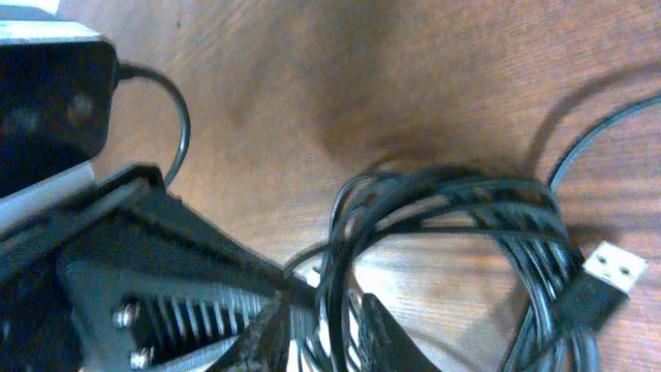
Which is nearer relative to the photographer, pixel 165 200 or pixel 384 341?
pixel 384 341

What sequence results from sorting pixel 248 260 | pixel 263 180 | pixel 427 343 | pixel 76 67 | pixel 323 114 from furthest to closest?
pixel 263 180 → pixel 323 114 → pixel 427 343 → pixel 248 260 → pixel 76 67

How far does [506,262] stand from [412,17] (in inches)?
4.46

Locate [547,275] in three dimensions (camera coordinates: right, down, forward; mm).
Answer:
(80, 33, 121)

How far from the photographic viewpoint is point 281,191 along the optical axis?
228mm

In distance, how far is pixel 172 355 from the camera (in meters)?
0.122

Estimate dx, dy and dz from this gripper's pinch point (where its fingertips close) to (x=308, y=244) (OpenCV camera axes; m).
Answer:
(-0.012, 0.004, 0.123)

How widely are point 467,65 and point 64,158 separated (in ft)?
0.494

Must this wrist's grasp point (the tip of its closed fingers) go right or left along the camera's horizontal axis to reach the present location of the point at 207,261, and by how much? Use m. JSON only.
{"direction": "left", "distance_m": 0.041}

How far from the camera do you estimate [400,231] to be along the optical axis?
0.514ft

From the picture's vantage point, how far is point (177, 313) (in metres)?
0.121

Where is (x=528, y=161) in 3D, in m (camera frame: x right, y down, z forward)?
(0.076, -0.009, 0.126)

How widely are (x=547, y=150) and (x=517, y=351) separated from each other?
8.0cm

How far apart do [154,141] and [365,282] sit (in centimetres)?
29.0

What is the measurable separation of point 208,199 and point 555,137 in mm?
262

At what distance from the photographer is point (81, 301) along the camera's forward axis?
0.103 m

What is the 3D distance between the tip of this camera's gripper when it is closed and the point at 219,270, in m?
0.041

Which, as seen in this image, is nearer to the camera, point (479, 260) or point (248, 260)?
point (248, 260)

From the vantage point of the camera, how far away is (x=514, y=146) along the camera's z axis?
5.06 inches

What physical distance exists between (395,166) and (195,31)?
212mm

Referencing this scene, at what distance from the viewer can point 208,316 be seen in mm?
120

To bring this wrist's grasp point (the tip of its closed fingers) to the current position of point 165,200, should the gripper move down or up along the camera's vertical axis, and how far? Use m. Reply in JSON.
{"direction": "up", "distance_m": 0.028}

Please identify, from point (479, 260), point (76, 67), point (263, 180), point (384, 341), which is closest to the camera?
point (384, 341)

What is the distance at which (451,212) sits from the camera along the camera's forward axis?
0.481 feet

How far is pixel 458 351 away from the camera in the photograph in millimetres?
157

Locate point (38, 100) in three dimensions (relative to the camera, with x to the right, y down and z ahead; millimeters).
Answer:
(-79, -23, 90)
